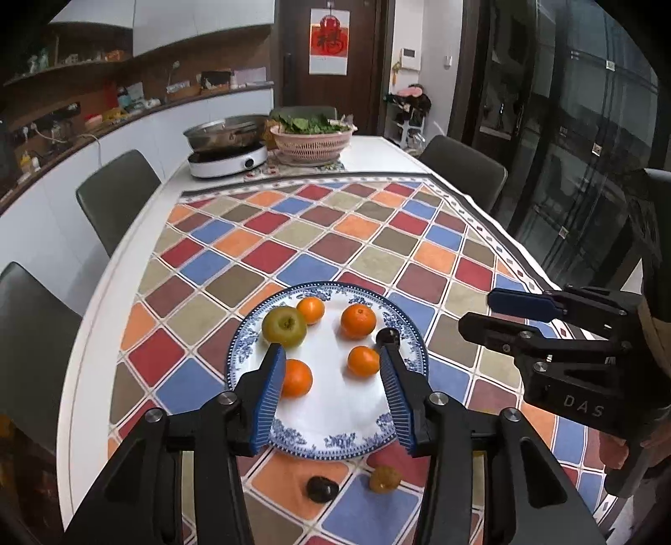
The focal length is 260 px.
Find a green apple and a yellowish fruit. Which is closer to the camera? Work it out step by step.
Green apple: at (284, 326), depth ≈ 25.3 cm
Yellowish fruit: at (384, 478), depth ≈ 16.7 cm
Depths: 16.7 < 25.3
Closer: yellowish fruit
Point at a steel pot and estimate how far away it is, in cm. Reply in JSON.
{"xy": [225, 136], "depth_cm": 54.6}
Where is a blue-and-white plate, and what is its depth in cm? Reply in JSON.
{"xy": [357, 440], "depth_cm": 20.2}
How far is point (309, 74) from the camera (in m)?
1.623
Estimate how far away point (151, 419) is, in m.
0.063
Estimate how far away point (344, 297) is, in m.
0.325
